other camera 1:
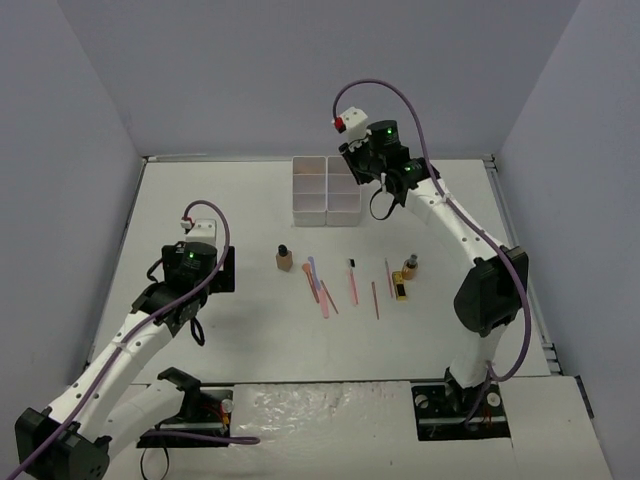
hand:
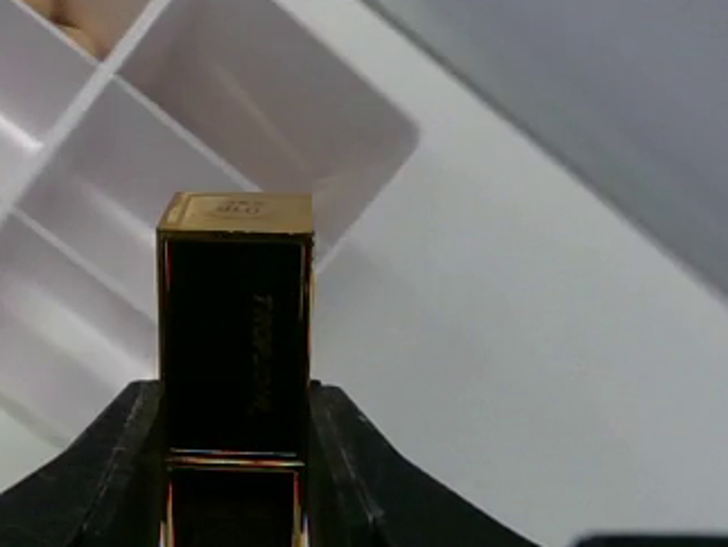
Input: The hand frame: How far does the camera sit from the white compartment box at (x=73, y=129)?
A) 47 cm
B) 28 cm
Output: B
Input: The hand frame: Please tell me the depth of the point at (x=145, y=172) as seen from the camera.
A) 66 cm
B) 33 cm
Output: B
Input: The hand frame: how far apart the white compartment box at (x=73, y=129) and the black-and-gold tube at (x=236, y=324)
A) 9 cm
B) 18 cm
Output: B
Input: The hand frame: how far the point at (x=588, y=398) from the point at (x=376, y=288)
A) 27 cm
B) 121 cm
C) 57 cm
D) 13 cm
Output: D
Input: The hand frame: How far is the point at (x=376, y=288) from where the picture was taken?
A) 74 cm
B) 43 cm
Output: B
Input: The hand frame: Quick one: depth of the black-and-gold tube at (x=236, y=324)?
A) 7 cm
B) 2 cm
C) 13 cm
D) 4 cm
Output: C
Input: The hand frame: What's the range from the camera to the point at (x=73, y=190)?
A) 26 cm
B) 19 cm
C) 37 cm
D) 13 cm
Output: C
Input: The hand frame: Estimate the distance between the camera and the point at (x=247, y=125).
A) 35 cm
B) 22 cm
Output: A
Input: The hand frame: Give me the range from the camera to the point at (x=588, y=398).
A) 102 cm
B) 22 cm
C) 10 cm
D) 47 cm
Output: D
